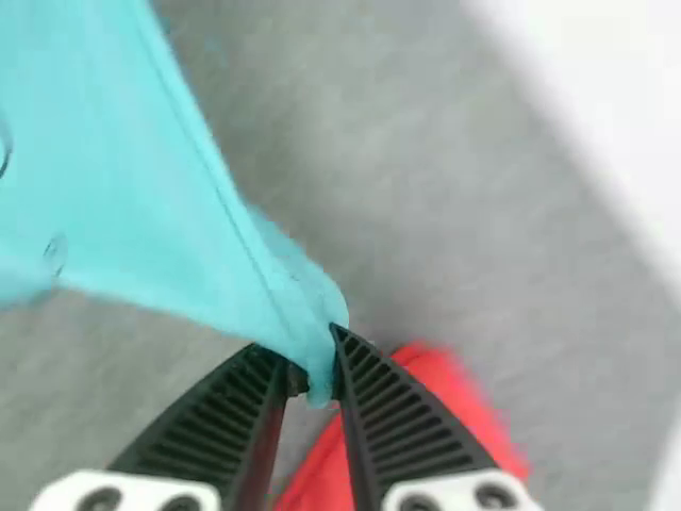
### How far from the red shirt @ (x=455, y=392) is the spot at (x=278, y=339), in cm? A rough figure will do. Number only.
23

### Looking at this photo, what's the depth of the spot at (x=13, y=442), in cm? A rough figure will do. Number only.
24

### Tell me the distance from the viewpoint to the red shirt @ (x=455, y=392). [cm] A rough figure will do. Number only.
33

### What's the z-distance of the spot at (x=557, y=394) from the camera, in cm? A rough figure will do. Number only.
42

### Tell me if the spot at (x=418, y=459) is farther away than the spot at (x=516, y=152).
no

